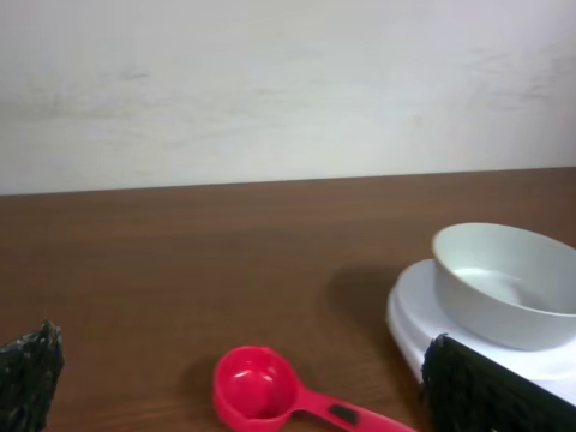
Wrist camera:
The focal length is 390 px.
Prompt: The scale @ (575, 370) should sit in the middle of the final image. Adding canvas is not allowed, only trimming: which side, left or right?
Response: Left.

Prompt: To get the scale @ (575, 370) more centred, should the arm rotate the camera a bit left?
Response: No.

